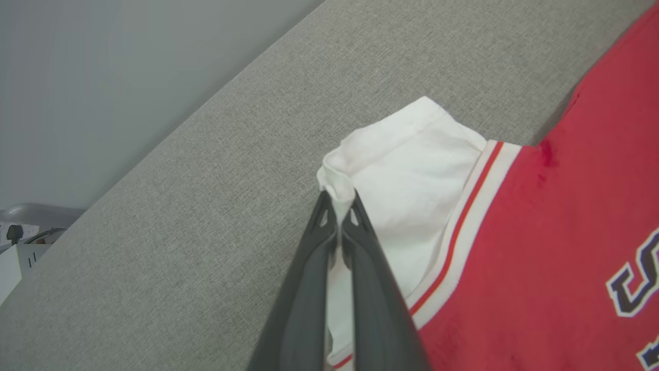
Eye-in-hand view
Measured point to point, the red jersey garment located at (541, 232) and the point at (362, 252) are 13 cm apart.
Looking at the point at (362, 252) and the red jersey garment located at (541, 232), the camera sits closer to the point at (362, 252).
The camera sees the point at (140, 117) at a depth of 40 cm.
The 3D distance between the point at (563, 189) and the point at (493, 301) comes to 8 cm.
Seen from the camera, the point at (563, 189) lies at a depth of 14 cm.
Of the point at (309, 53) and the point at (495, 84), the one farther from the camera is the point at (309, 53).
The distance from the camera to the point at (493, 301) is 13 cm.
